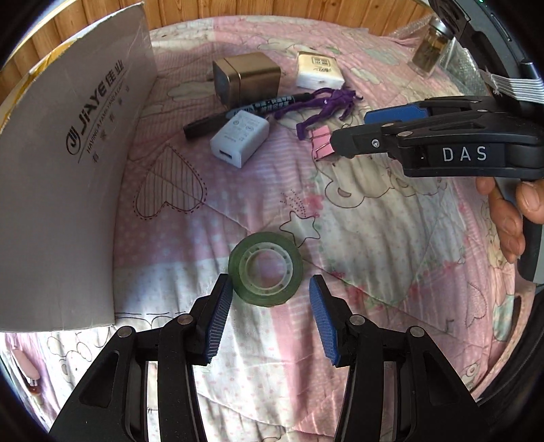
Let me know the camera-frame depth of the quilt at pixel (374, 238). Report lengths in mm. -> 151 mm
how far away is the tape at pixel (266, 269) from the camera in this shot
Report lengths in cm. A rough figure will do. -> 14 cm
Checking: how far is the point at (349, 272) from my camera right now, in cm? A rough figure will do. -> 14 cm
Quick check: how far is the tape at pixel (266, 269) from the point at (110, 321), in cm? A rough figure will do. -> 12 cm
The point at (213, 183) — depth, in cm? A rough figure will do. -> 15 cm
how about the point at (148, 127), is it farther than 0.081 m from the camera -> yes
